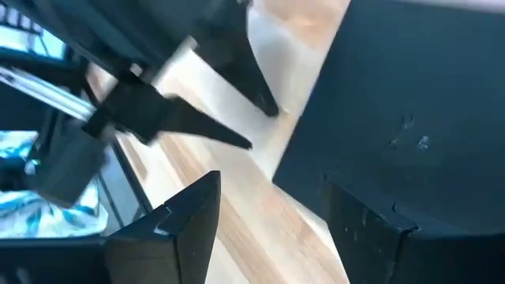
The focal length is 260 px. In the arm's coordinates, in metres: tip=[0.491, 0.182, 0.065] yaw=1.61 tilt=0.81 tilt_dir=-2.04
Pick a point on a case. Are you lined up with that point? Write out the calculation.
Case: at (394, 118)
Going straight down, the gripper lands at: (339, 173)
Offset right in the image ≈ 0.030 m
Offset up in the image ≈ 0.032 m
Image right, in the arm's axes = (cos(yaw), sin(yaw)) = (cos(1.61), sin(1.61)) = (-0.039, 0.999)
Image up, in the arm's axes = (-sin(yaw), cos(yaw)) = (-0.999, -0.039)
Move = offset right × image right + offset up × image up = 0.030 × (-0.039, 0.999) + 0.032 × (-0.999, -0.039) = (-0.033, 0.029) m
Target = tip + move = (0.491, 0.182) + (-0.033, 0.029) = (0.458, 0.211) m
Length of the move = √((-0.033)² + 0.029²) = 0.044 m
Lined up (within 0.02 m)? 0.044 ≥ 0.02, so no
